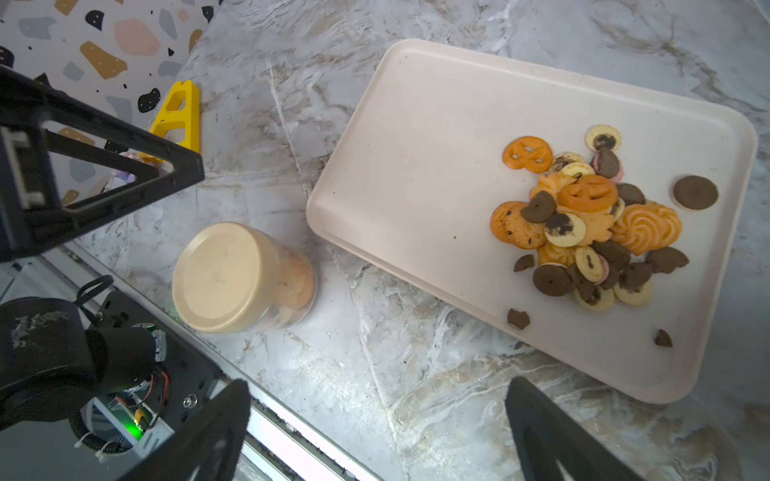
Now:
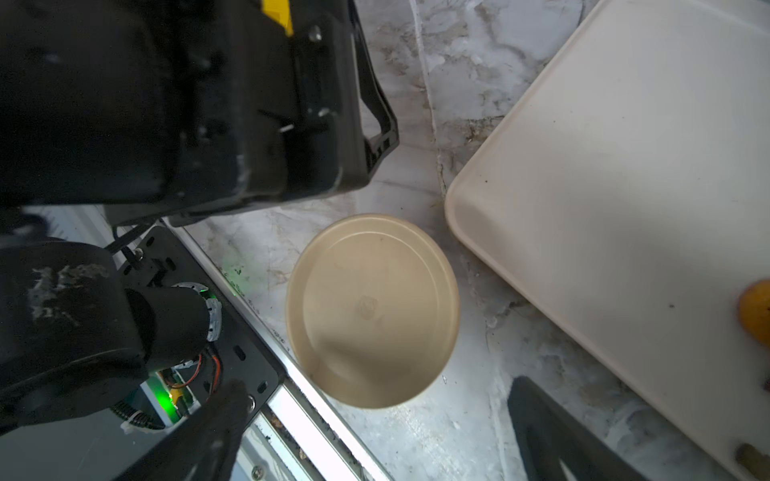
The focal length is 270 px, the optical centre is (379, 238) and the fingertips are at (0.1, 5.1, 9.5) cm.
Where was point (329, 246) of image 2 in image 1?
[192, 251]
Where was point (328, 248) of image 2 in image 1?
[191, 252]
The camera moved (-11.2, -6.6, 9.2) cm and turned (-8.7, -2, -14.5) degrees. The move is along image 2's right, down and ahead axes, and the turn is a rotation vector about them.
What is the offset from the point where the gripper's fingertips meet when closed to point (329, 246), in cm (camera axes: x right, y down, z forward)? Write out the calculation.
In image 1: (192, 251)
Lens distortion: small
Corrected for the turn = (192, 251) rotated by (8.7, 2, 14.5) degrees = (210, 165)
Shift in x = 210 - 329 = -119 px
Pixels from centre = 210 - 379 = -169 px
Depth = (focal length × move right - pixels from centre × move ahead) / shift = (270 × (-11.2) - (-169) × 9.2) / (-119) = (-3024 - (-1554.8)) / (-119) = -1469.2 / (-119) = 12.3 cm
Right of the camera = (x - centre x) × depth / focal length = (329 - 379) × 12.3 / 270 = -2.3 cm
Down from the camera = (y - centre y) × depth / focal length = (246 - 238) × 12.3 / 270 = 0.4 cm
Offset = (right, down, depth) - fingertips = (-2.3, 0.4, 12.3) - (0.1, 5.1, 9.5) = (-2.4, -4.7, 2.8) cm
Is that point where the fingertips would close? no
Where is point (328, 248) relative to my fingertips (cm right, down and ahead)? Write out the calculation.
In image 1: (191, 252)
Lens distortion: small
Corrected for the turn = (191, 252) rotated by (8.7, 2, 14.5) degrees = (209, 165)
Shift in x = 209 - 328 = -119 px
Pixels from centre = 209 - 379 = -170 px
Depth = (focal length × move right - pixels from centre × move ahead) / shift = (270 × (-11.2) - (-170) × 9.2) / (-119) = (-3024 - (-1564)) / (-119) = -1460 / (-119) = 12.3 cm
Right of the camera = (x - centre x) × depth / focal length = (328 - 379) × 12.3 / 270 = -2.3 cm
Down from the camera = (y - centre y) × depth / focal length = (248 - 238) × 12.3 / 270 = 0.5 cm
Offset = (right, down, depth) - fingertips = (-2.3, 0.5, 12.3) - (0.1, 5.1, 9.5) = (-2.4, -4.6, 2.8) cm
Is that point where the fingertips would close? no
